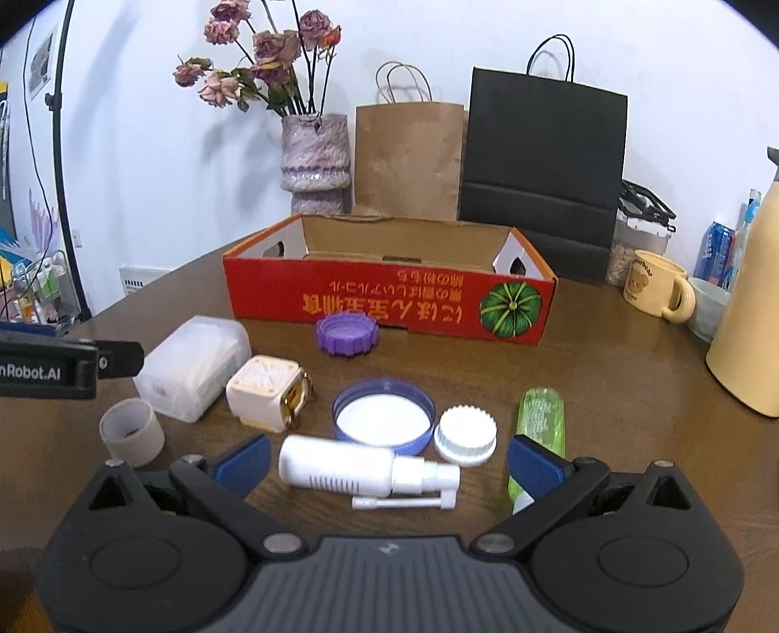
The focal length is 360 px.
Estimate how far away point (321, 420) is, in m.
0.246
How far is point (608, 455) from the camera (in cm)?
22.0
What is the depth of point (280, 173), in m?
0.723
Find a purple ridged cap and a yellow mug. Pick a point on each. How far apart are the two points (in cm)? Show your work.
Purple ridged cap: pixel (344, 332), depth ~ 31.2 cm
Yellow mug: pixel (658, 288), depth ~ 41.8 cm
Gap across the image ~ 43.7 cm
Depth gap = 41.8 - 31.2 = 10.6 cm
Distance = sqrt(gap across the image**2 + depth gap**2) = sqrt(43.7**2 + 10.6**2) = 45.0 cm
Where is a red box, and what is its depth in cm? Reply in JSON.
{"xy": [417, 275], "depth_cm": 31.9}
